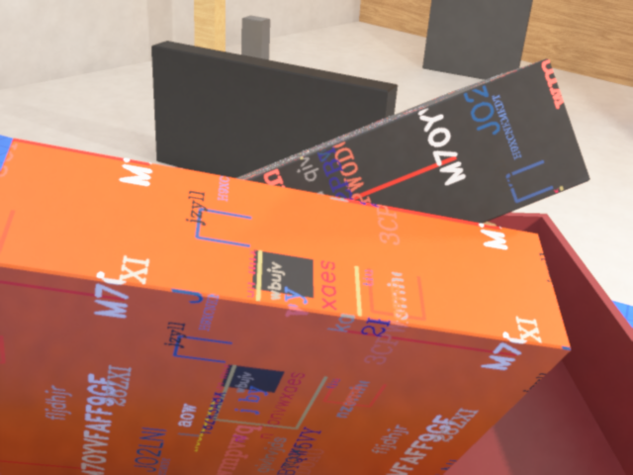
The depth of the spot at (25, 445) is 31.6 cm.
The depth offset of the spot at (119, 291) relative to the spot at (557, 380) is -27.2 cm.
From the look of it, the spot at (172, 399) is 28.6 cm from the camera.
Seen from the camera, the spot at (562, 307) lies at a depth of 52.5 cm.
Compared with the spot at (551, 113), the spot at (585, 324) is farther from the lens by 18.5 cm.
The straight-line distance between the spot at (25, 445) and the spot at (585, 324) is 35.7 cm.
